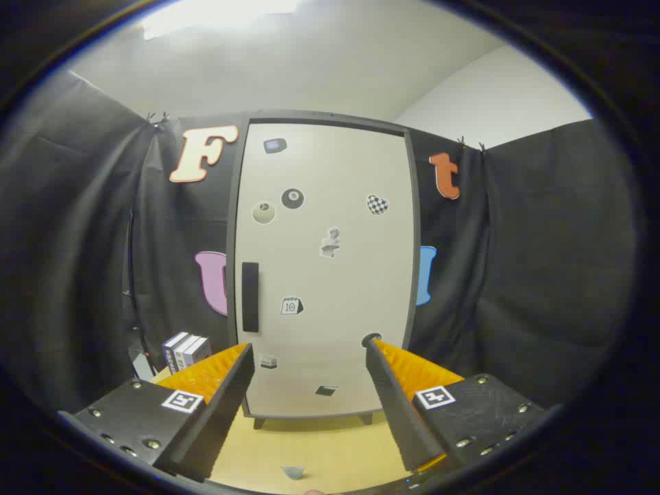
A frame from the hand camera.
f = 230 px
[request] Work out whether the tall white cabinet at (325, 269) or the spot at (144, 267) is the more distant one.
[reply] The spot at (144, 267).
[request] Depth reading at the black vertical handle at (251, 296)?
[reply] Roughly 36.2 cm.
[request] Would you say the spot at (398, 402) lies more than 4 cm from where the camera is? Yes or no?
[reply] Yes.
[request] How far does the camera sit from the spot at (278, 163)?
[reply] Roughly 39.6 cm.
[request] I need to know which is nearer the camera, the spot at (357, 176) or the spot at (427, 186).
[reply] The spot at (357, 176).
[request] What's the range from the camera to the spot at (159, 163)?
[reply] Roughly 76.9 cm.
